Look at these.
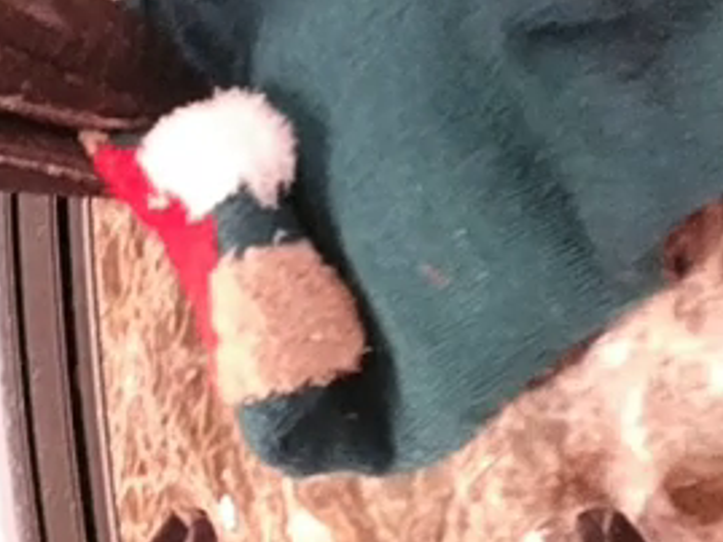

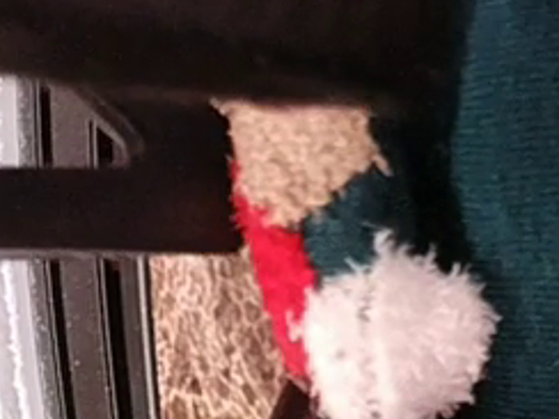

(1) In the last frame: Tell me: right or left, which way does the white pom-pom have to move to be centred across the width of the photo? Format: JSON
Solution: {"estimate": "left"}
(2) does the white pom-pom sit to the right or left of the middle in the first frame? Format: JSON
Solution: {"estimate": "left"}
